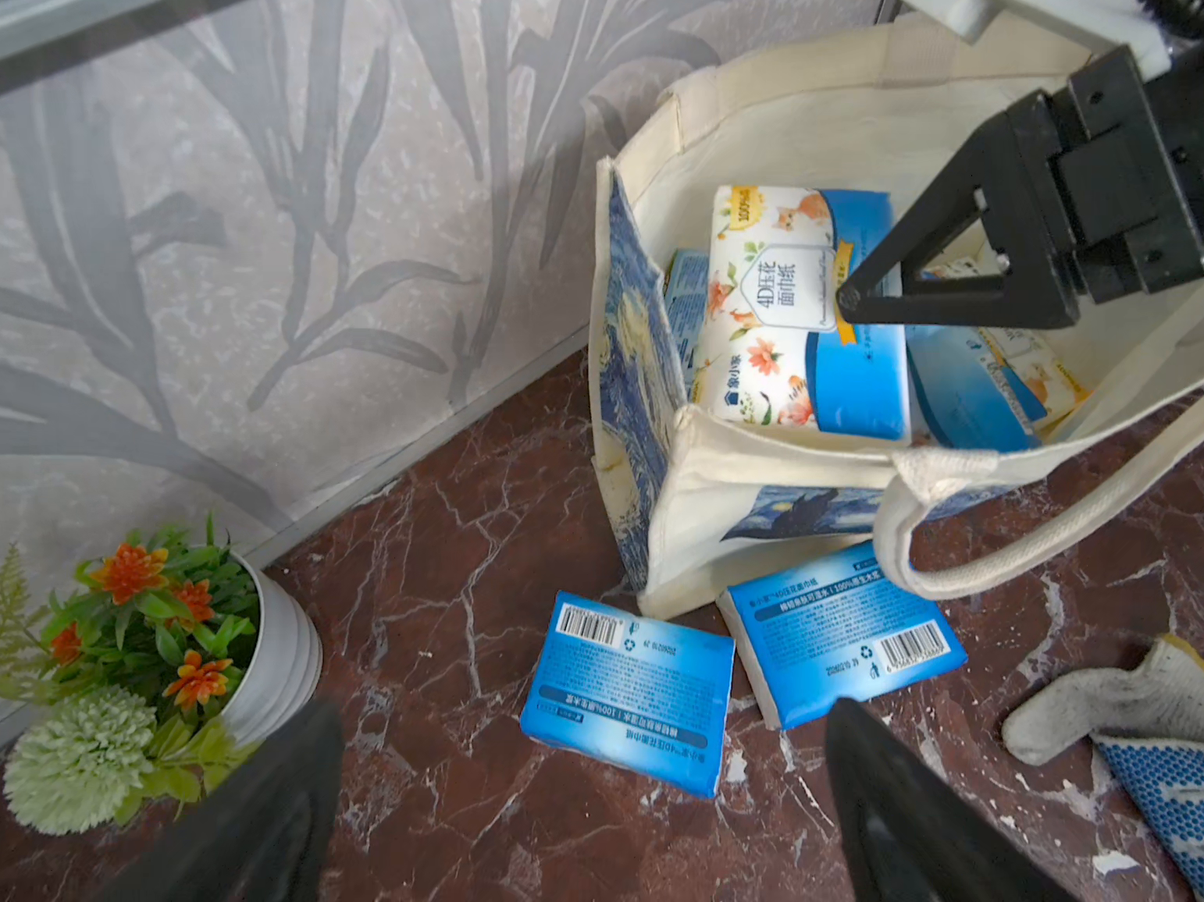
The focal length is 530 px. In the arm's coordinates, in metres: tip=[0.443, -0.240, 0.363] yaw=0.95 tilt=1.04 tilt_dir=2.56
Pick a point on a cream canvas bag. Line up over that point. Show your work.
Cream canvas bag: pixel (853, 110)
Spot straight below the gripper: (618, 776)
Error right in the picture ≈ 0.174 m
Error up in the picture ≈ 0.350 m
Picture right, in the arm's axes = (cos(yaw), sin(yaw)) = (cos(0.95), sin(0.95)) = (0.582, 0.813)
Picture up, in the arm's axes = (-sin(yaw), cos(yaw)) = (-0.813, 0.582)
Move = error right · picture right + error up · picture up = 0.174 · (0.582, 0.813) + 0.350 · (-0.813, 0.582) = (-0.183, 0.345) m
Goal = tip + move = (0.443, -0.240) + (-0.183, 0.345) = (0.260, 0.105) m
Distance to move = √((-0.183)² + 0.345²) = 0.391 m
Already lined up (within 0.02 m)? 0.391 ≥ 0.02, so no
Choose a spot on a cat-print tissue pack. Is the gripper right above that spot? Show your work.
Cat-print tissue pack: pixel (791, 367)
Spot straight below the gripper: (618, 776)
Error right in the picture ≈ 0.085 m
Error up in the picture ≈ 0.138 m
Picture right, in the arm's axes = (cos(yaw), sin(yaw)) = (cos(0.95), sin(0.95)) = (0.582, 0.813)
Picture up, in the arm's axes = (-sin(yaw), cos(yaw)) = (-0.813, 0.582)
Move = error right · picture right + error up · picture up = 0.085 · (0.582, 0.813) + 0.138 · (-0.813, 0.582) = (-0.063, 0.149) m
Goal = tip + move = (0.443, -0.240) + (-0.063, 0.149) = (0.380, -0.091) m
Distance to move = √((-0.063)² + 0.149²) = 0.162 m
Lined up (within 0.02 m)? 0.162 ≥ 0.02, so no
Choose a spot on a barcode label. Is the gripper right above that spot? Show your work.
Barcode label: pixel (911, 646)
Spot straight below the gripper: (618, 776)
Error right in the picture ≈ 0.198 m
Error up in the picture ≈ 0.067 m
Picture right, in the arm's axes = (cos(yaw), sin(yaw)) = (cos(0.95), sin(0.95)) = (0.582, 0.813)
Picture up, in the arm's axes = (-sin(yaw), cos(yaw)) = (-0.813, 0.582)
Move = error right · picture right + error up · picture up = 0.198 · (0.582, 0.813) + 0.067 · (-0.813, 0.582) = (0.061, 0.200) m
Goal = tip + move = (0.443, -0.240) + (0.061, 0.200) = (0.504, -0.040) m
Distance to move = √(0.061² + 0.200²) = 0.209 m
Lined up (within 0.02 m)? 0.209 ≥ 0.02, so no
